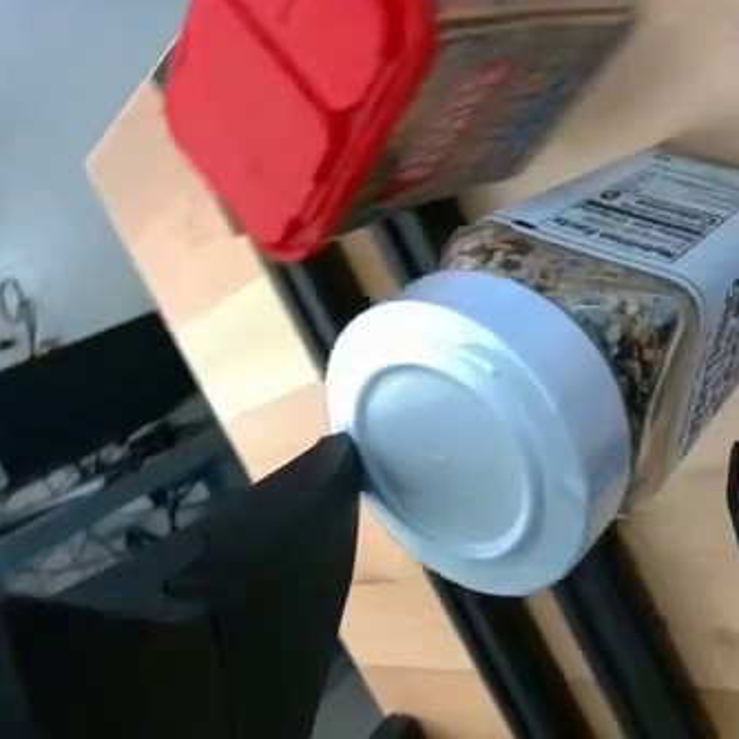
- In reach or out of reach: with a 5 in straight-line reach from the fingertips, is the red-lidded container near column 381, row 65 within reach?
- yes
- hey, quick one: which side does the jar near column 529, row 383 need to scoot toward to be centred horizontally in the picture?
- left
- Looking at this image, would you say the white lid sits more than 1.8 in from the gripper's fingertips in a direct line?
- no
